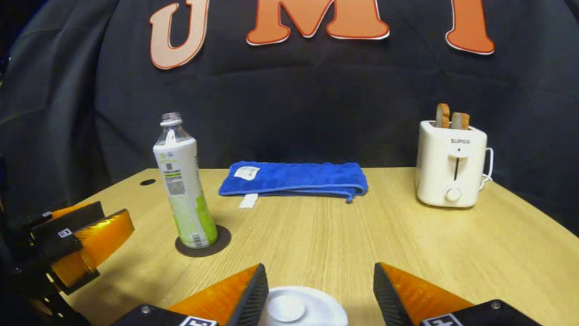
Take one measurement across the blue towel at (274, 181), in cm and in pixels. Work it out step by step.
True span ~ 35.6 cm
Edges: (224, 181), (366, 182)
Span in pixels = sqrt((366 - 224)**2 + (182 - 181)**2) = 142 px
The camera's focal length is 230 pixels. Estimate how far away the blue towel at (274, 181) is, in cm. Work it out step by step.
Depth = focal length * true span / span in pixels = 230 * 35.6 / 142 = 57.7 cm
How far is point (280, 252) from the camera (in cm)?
31.7
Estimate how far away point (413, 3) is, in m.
0.45
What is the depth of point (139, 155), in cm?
68.7
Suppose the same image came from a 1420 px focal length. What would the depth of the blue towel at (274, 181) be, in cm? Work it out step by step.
Depth = focal length * true span / span in pixels = 1420 * 35.6 / 142 = 356.0 cm
